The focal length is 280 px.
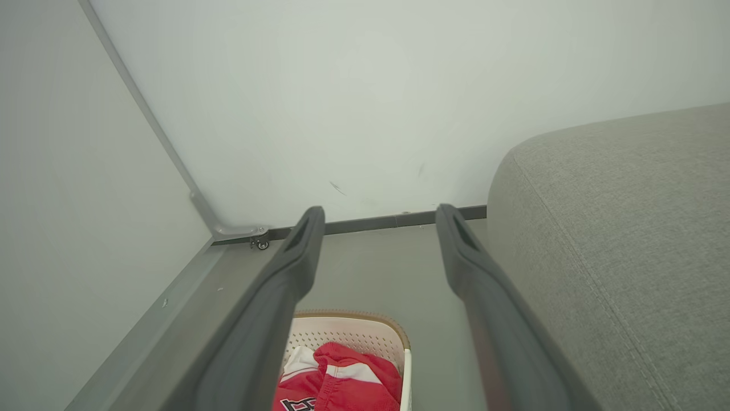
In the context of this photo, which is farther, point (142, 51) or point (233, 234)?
point (233, 234)

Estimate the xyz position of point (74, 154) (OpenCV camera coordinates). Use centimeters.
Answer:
(-69.1, -17.1, 64.0)

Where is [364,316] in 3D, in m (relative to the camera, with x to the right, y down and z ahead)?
(-0.004, 0.158, 0.498)

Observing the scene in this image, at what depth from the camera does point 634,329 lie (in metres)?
0.20

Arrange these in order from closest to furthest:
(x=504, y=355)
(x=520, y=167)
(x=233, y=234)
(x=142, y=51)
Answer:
(x=504, y=355) → (x=520, y=167) → (x=142, y=51) → (x=233, y=234)

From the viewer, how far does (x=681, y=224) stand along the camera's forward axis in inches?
9.11

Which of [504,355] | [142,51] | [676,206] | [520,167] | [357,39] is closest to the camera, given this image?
[504,355]

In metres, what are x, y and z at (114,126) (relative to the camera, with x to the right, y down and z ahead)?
(-0.678, -0.269, 0.737)

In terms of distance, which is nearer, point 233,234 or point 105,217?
point 105,217

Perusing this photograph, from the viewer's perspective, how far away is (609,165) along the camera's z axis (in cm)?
32.3

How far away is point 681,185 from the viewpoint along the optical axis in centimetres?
26.0

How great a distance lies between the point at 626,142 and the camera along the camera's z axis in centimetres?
34.2

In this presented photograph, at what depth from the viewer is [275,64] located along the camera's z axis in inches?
27.11

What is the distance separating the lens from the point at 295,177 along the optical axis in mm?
872

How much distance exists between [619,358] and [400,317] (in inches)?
19.41

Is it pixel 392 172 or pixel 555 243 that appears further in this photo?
pixel 392 172

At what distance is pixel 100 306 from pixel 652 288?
963 mm

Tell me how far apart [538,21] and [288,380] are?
840mm

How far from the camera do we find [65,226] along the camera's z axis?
1.974 feet

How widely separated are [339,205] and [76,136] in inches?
26.71

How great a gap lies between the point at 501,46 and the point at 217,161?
2.719 ft

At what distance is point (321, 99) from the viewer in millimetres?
723

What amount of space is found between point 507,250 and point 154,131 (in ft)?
3.31
